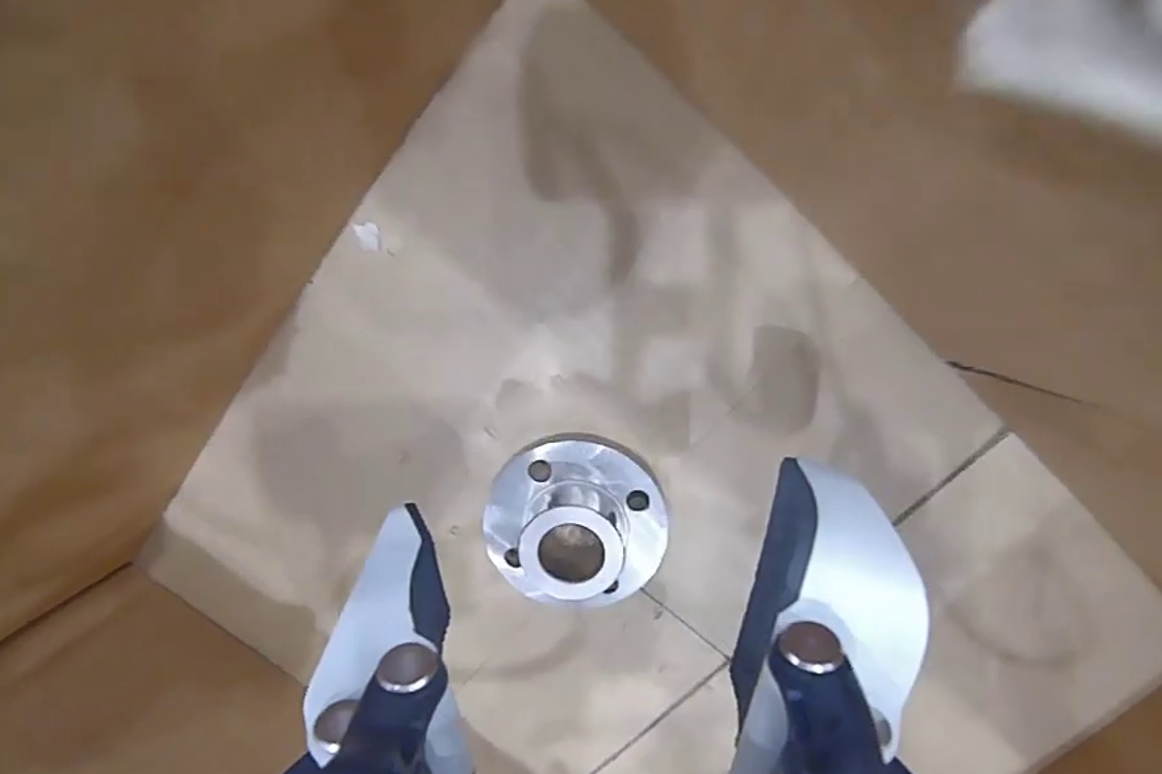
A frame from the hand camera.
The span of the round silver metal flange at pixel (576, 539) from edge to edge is 5.6 cm.
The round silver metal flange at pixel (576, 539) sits 18.9 cm from the camera.
